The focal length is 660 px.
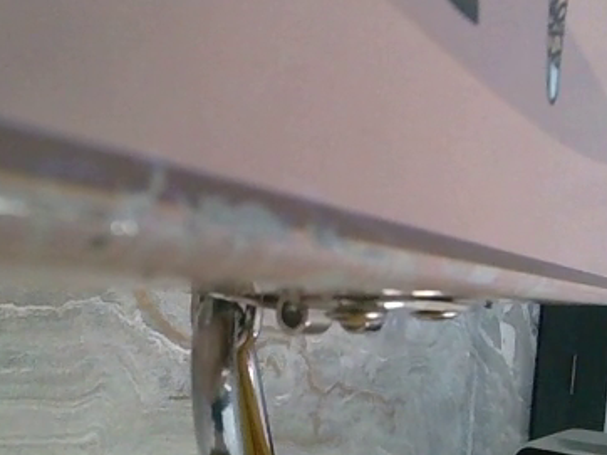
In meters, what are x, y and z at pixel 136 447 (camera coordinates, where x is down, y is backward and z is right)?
(0.049, -0.143, -0.037)

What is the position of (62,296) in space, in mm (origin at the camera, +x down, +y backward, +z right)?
(13, -124, -47)

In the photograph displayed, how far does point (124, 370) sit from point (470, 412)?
0.788ft

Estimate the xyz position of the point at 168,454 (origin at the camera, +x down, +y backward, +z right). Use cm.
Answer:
(5.4, -15.2, -3.2)

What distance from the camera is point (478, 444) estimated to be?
1.126ft

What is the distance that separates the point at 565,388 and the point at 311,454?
22.7cm

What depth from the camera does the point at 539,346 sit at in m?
0.390

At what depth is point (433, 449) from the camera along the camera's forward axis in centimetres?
29.6

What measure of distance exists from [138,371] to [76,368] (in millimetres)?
17

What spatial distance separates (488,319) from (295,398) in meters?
0.168

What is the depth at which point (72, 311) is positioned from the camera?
126 mm

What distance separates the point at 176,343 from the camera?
15.2 centimetres

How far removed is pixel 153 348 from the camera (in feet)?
0.478

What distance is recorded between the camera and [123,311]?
13.7 centimetres

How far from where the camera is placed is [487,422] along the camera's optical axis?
0.346 m

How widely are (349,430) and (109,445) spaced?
0.366ft

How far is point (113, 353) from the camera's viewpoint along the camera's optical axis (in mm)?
136
